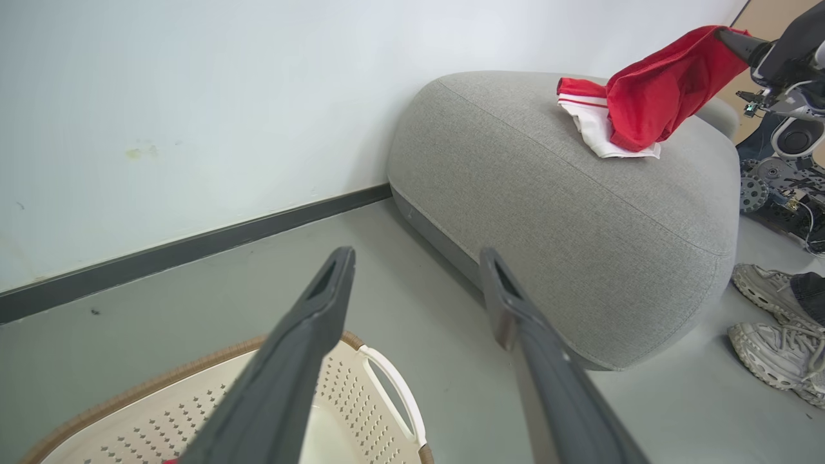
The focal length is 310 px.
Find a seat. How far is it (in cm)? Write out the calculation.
Position in the image: (548, 194)
Edge pixels: (387, 164), (732, 270)
Span in the image = sqrt((732 - 387)**2 + (270 - 164)**2) = 361 px
Actual span ~ 53.6 cm
Distance = focal length * actual span / span in the image = 310 * 53.6 / 361 = 46.0 cm
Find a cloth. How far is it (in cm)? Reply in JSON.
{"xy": [645, 96], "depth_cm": 39.5}
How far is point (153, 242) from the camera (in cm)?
43.7
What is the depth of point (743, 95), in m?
1.310
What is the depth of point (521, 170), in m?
0.436
